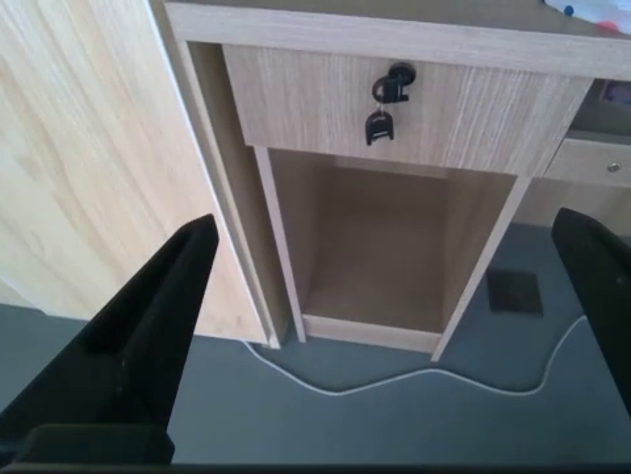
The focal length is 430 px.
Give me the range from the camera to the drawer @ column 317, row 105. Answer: About 38.7 cm from the camera.
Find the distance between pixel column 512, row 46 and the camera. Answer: Roughly 30.1 cm from the viewpoint.
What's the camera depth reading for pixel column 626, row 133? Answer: I'd say 37.4 cm.
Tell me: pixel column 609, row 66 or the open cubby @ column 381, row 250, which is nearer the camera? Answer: pixel column 609, row 66
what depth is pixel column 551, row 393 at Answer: The camera is 84.1 cm from pixel column 551, row 393.
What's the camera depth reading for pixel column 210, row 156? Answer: That's 45.7 cm.
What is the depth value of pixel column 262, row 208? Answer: About 59.7 cm from the camera.
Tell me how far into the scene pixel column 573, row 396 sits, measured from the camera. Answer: The camera is 83.6 cm from pixel column 573, row 396.
